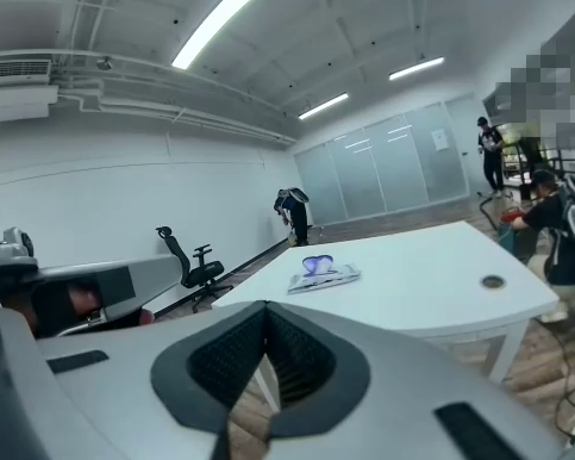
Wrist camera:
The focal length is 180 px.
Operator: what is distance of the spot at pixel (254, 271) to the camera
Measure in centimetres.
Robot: 294
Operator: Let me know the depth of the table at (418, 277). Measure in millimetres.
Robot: 414
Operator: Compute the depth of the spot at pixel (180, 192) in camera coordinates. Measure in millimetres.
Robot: 2411
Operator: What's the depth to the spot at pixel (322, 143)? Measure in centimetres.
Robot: 460
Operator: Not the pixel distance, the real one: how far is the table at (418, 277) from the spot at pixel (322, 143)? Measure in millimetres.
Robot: 4899
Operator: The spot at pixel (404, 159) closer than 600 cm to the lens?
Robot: yes
